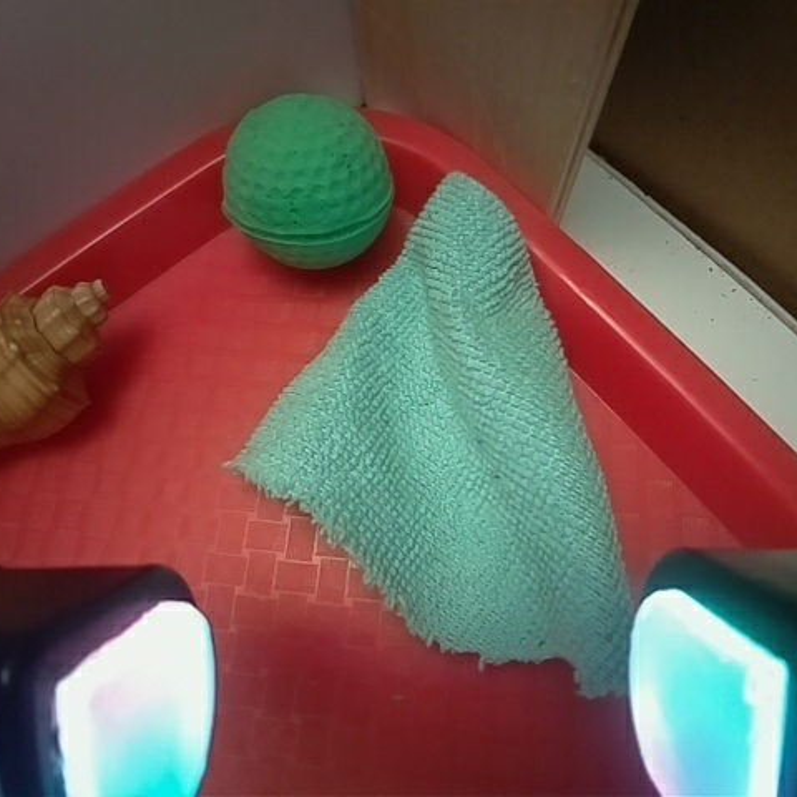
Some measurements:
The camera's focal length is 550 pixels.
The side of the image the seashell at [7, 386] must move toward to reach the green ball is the right.
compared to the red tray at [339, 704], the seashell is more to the left in this shot.
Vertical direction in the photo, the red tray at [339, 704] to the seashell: up.
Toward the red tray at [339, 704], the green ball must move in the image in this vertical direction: down.
